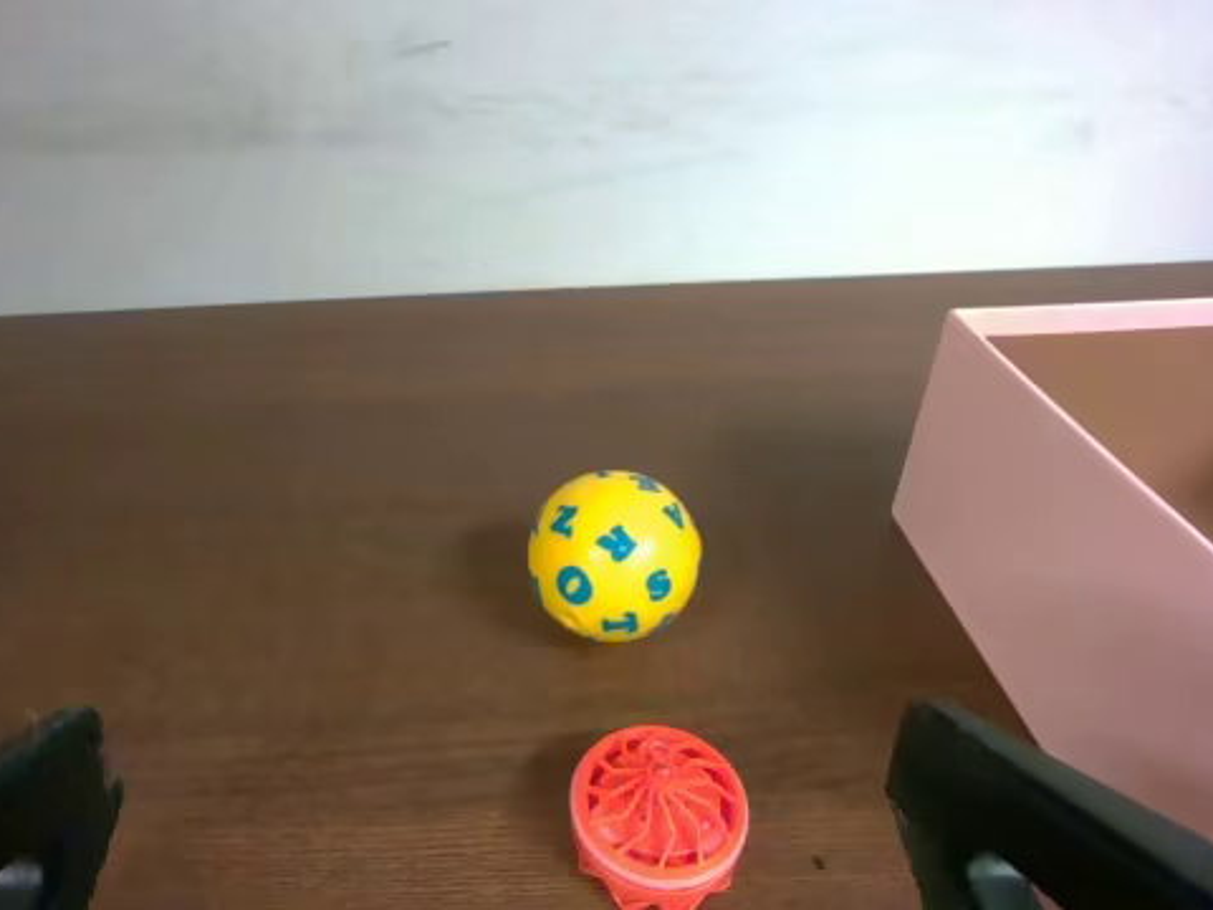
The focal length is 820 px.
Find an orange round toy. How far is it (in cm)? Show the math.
Location: (660, 812)
Edges: (572, 817), (749, 817)
Size in pixels = 749 - 572 = 177 px
Actual size ≈ 5.2 cm
Distance = focal length × actual size / size in pixels = 820 × 5.2 / 177 = 24.1 cm
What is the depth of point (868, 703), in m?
0.30
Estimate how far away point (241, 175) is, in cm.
57.6
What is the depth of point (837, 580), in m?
0.35
